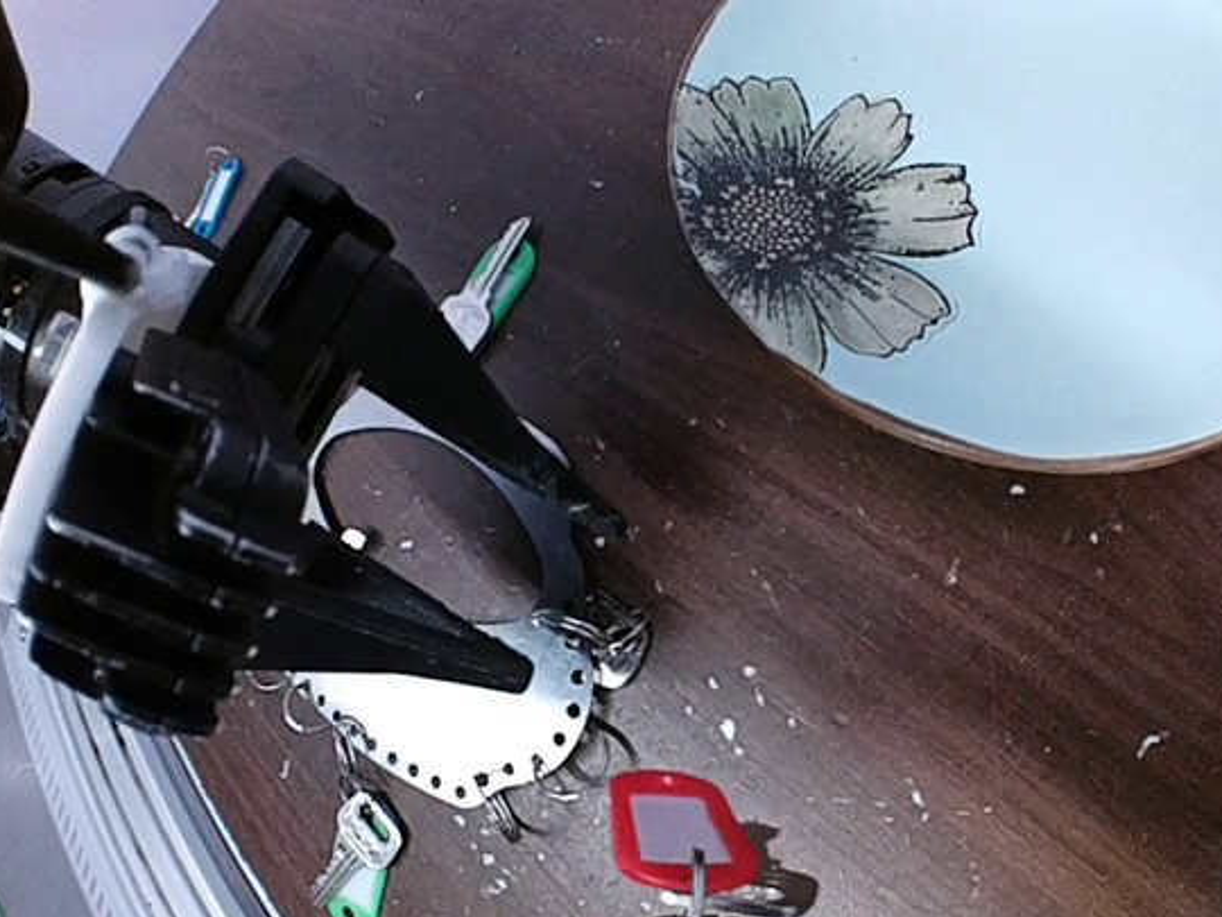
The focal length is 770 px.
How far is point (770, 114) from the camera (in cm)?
19.5
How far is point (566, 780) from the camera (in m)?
0.202
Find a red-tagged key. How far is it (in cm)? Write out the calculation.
Position in the image: (668, 816)
Edges: (614, 832), (743, 832)
Span in pixels = 743 − 614 = 129 px
True span ≈ 2.1 cm
Depth = focal length × true span / span in pixels = 770 × 2.1 / 129 = 12.5 cm
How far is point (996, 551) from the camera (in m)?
0.168
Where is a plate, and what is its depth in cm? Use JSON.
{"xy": [1062, 236], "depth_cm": 16.2}
